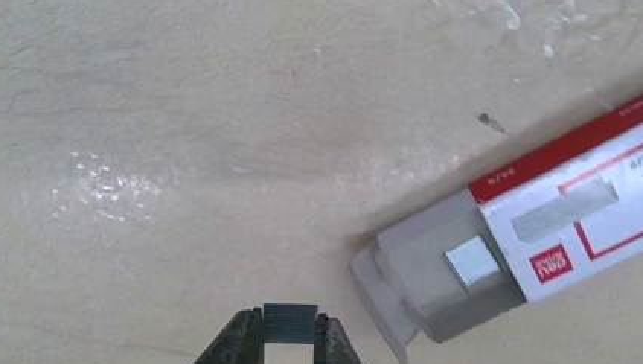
Query: Estimate how far from the lens pixel [40, 212] is.
Result: I'd estimate 19.1 centimeters.
Query: Tell me the distance between the camera and the short staple strip at [290, 319].
Result: Roughly 14.9 centimeters from the viewpoint.
Query: What distance is there between the staple box at [567, 204] and the short staple strip at [290, 319]?
Result: roughly 8.2 centimeters
Query: What's the distance to the staple box at [567, 204] from the camera position?
Result: Estimated at 17.6 centimeters.
